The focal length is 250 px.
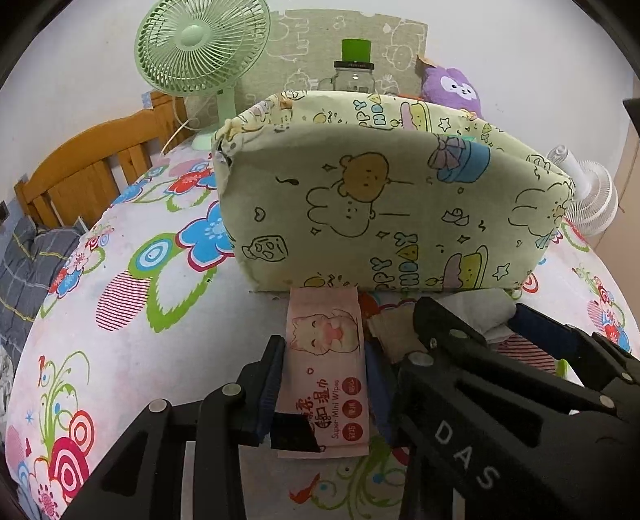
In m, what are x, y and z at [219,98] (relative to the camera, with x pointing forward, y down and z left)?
(0.371, -0.305, 0.187)

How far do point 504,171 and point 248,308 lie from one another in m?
0.156

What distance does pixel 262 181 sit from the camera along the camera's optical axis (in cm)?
9.6

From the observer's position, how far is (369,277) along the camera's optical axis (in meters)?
0.138

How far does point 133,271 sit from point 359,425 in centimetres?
20.4

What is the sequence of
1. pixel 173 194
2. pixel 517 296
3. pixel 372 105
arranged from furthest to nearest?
pixel 173 194
pixel 372 105
pixel 517 296

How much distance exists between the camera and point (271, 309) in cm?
14.7

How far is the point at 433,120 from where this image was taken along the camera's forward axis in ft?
0.654

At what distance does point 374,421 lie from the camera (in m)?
0.098

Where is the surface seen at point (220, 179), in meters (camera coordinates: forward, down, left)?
(0.094, -0.033, 0.040)

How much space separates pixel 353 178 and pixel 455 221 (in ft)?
0.181

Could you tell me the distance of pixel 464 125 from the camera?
0.196m

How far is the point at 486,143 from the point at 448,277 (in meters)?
0.138

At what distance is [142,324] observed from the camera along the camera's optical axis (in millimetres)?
135

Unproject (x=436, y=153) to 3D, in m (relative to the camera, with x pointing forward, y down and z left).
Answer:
(0.084, -0.042, -0.044)

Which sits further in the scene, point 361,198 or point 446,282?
point 446,282

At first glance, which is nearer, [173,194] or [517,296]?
[517,296]

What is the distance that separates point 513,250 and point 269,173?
14.3 cm

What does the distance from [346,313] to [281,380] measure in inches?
1.91

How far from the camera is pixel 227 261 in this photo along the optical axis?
6.98 inches

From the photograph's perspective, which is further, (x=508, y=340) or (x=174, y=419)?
(x=508, y=340)

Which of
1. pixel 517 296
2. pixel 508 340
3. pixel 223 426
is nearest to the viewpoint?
pixel 223 426

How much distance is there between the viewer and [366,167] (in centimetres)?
9.1
